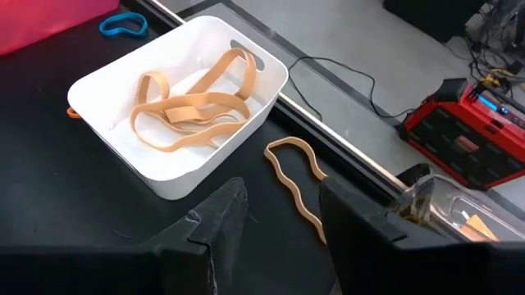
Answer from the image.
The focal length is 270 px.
Query: The white basket at pixel (181, 54) — how much sideways and how much up or down to line up? No need to be exact. Answer in a sentence.
Result: In the wrist camera view, aligning the jaws with the white basket at pixel (181, 54) takes a move of 107 millimeters left and 47 millimeters up.
Query: Tool tip moves 500 millimeters along its heading. Still short of the white basket at pixel (181, 54) afterwards? Return a boolean.
Result: false
